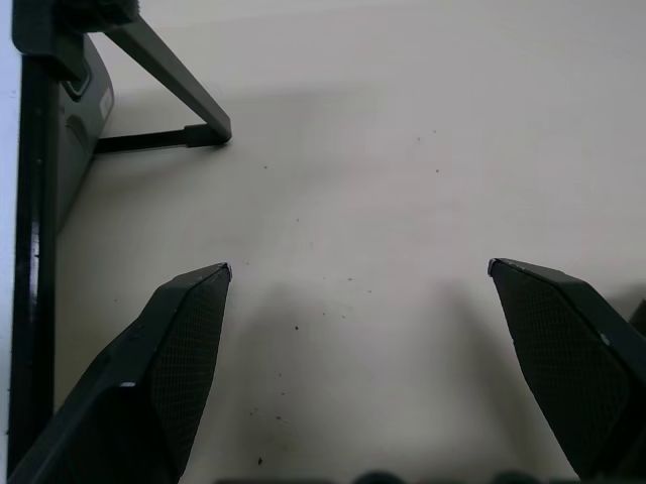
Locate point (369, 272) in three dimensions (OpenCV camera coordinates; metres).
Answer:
(0.016, 0.010, 0.124)

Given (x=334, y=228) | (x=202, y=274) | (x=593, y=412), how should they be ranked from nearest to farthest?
(x=593, y=412) < (x=202, y=274) < (x=334, y=228)

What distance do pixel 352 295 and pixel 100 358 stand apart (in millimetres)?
73

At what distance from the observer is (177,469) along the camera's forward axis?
2.64 inches

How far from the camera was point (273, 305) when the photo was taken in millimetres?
119

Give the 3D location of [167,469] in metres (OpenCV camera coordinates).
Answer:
(-0.025, 0.038, 0.066)

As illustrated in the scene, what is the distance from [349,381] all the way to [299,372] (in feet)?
0.04

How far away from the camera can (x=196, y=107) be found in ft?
0.43

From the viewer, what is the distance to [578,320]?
2.64 inches

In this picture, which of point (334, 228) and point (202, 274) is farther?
point (334, 228)

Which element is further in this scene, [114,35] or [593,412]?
[114,35]

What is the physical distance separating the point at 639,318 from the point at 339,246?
0.08m

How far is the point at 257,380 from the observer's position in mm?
105

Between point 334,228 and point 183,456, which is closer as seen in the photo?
point 183,456

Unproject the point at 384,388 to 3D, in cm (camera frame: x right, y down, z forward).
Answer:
(1.7, 3.8, 10.2)

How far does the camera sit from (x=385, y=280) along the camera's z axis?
0.398 feet

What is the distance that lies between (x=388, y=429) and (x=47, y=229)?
3.48 inches

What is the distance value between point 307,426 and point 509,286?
0.06m

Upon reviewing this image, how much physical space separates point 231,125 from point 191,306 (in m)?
0.12

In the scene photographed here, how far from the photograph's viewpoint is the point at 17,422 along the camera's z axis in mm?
72

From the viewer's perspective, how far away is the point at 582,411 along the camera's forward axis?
67mm

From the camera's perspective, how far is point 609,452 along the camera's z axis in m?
0.06

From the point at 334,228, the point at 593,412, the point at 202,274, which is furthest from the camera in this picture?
the point at 334,228
